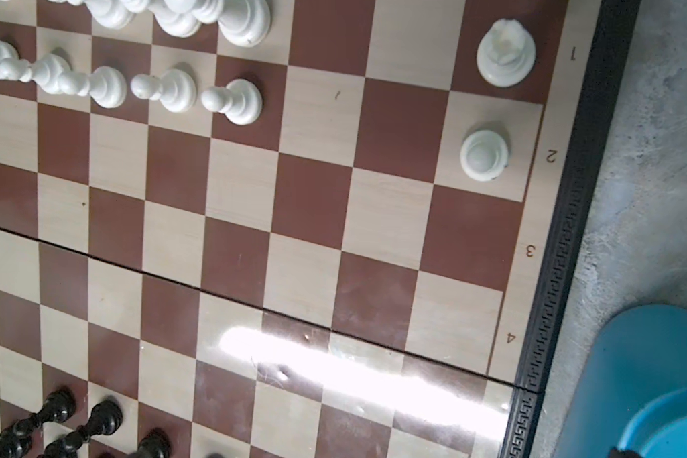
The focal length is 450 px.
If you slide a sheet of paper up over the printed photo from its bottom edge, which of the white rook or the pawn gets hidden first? The pawn.
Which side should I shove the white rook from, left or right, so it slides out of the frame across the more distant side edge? Right.
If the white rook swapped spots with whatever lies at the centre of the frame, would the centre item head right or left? Right.
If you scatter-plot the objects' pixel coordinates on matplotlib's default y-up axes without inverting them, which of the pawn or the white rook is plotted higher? The pawn.
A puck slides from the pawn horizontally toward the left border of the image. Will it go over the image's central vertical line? Yes.
